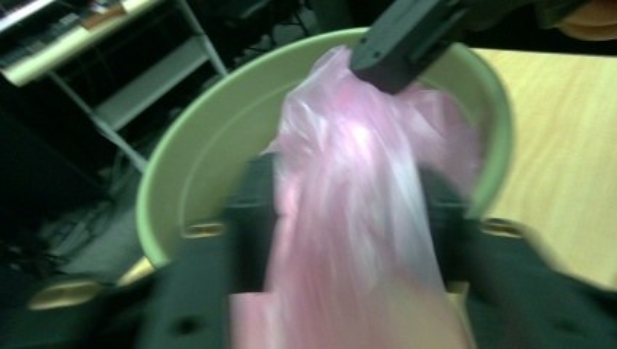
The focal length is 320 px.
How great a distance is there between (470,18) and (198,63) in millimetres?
2065

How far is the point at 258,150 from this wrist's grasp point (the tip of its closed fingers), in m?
0.18

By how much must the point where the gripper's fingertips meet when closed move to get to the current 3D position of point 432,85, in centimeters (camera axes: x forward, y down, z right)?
(9.2, -6.5, 7.1)

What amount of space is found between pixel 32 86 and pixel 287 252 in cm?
188.7

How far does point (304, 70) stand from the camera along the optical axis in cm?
27.1

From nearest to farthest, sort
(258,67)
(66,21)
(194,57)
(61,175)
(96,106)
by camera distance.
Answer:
(258,67) < (66,21) < (61,175) < (96,106) < (194,57)

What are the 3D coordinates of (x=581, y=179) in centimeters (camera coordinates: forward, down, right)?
(31.0, 0.6, 27.2)

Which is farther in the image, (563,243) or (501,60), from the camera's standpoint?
(501,60)

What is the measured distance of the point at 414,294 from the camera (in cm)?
8.4

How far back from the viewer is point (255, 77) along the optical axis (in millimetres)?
268

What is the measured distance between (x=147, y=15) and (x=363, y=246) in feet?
6.67

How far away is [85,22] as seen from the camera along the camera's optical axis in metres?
1.20

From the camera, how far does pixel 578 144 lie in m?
0.34

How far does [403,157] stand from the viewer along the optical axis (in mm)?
94

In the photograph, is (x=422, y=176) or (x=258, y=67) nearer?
(x=422, y=176)

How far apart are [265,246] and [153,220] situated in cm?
12.3

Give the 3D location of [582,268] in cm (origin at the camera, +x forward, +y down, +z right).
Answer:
(26.1, 7.9, 23.1)

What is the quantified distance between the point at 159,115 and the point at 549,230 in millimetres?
2181

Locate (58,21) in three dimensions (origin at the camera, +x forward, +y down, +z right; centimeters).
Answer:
(132.0, -64.6, -104.8)

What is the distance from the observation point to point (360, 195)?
9.4cm

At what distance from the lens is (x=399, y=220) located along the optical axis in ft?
0.29

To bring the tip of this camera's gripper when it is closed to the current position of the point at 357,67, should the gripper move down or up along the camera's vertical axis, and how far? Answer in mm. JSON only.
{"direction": "up", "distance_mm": 45}

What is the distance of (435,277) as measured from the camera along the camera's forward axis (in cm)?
8.1

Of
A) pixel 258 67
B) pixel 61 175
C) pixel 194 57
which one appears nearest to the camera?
pixel 258 67

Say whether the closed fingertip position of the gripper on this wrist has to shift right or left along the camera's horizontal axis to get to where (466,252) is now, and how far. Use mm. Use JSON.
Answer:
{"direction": "right", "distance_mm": 27}

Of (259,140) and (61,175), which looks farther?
(61,175)

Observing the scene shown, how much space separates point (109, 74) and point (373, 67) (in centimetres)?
200.0
